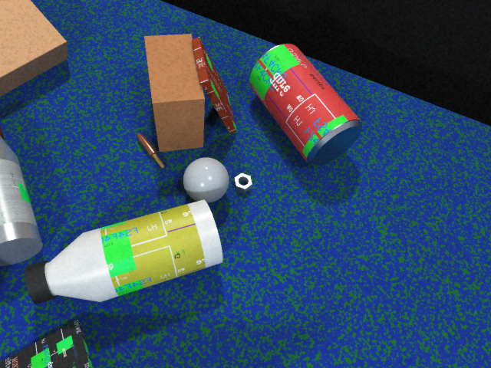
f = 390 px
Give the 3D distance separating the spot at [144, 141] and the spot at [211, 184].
9.8 cm.
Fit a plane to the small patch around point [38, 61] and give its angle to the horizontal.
67 degrees.
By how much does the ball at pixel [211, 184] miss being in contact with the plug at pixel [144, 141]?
2.9 cm.
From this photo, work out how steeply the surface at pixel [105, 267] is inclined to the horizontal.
28 degrees.
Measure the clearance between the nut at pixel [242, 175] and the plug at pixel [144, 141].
7.1 cm.
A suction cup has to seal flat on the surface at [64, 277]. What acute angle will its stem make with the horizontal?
53 degrees.
